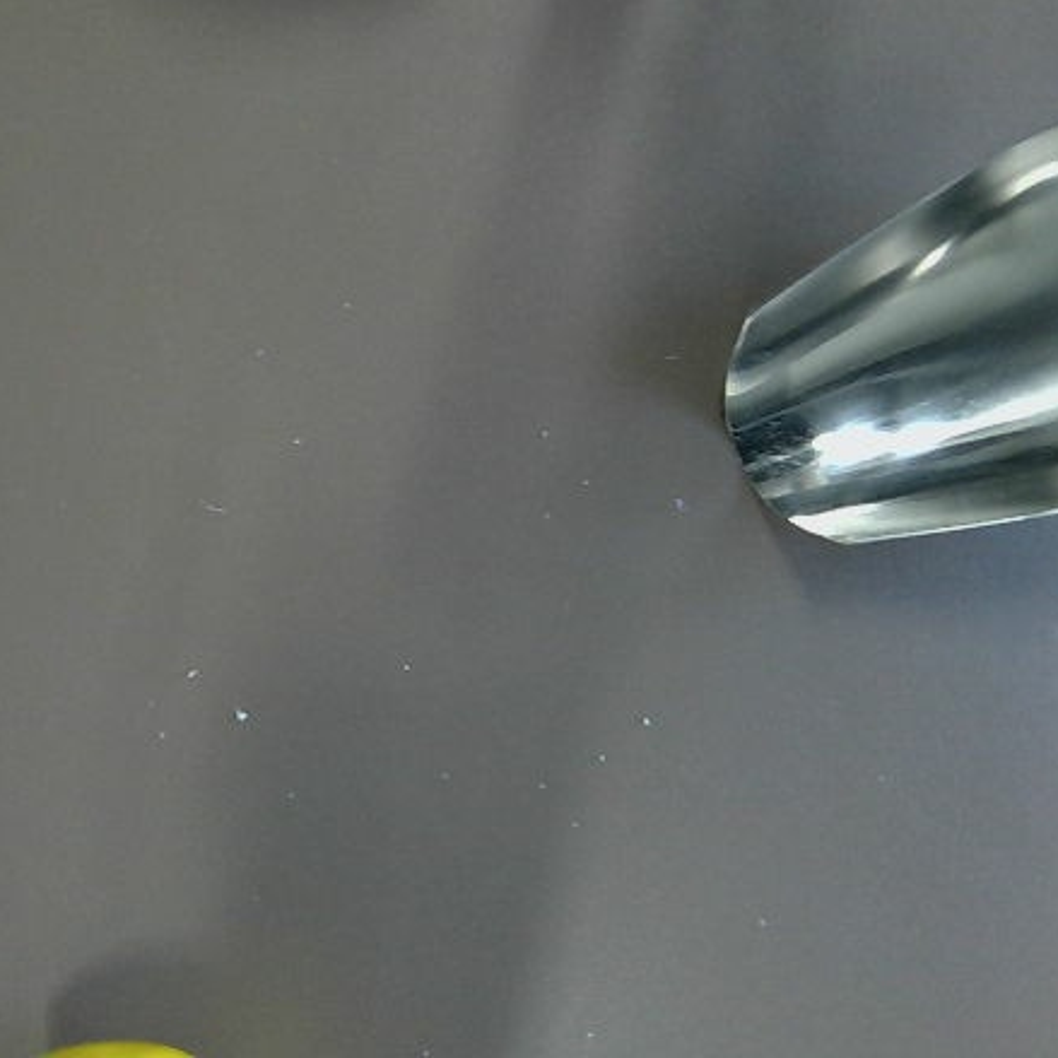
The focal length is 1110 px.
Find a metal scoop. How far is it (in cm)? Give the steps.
Position in the image: (1008, 357)
Edges: (960, 181), (1014, 519)
Span in pixels = sqrt((1014 - 960)^2 + (519 - 181)^2) = 342 px
Real span: about 9.1 cm
Distance = focal length * real span / span in pixels = 1110 * 9.1 / 342 = 29.5 cm
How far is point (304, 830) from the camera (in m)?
0.323
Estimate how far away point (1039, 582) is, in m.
0.307
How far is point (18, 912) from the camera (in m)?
0.330
